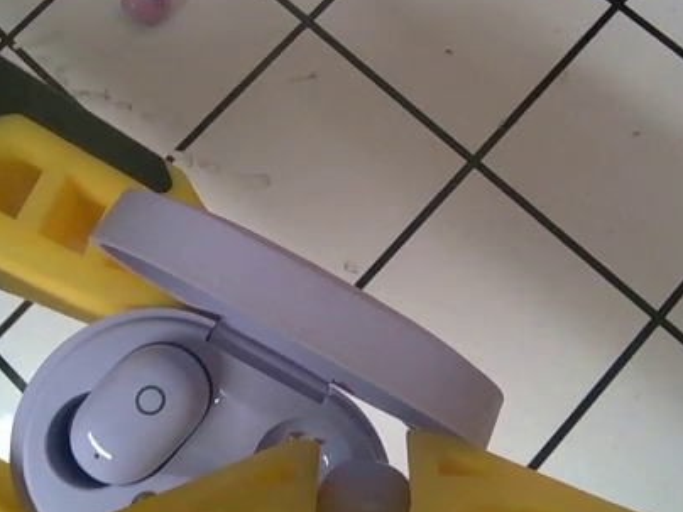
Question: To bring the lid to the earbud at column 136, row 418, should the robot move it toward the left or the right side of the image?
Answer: left

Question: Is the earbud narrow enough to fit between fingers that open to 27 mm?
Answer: yes

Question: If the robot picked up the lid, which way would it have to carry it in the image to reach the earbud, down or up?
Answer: down

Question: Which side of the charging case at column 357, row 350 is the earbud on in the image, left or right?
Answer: left

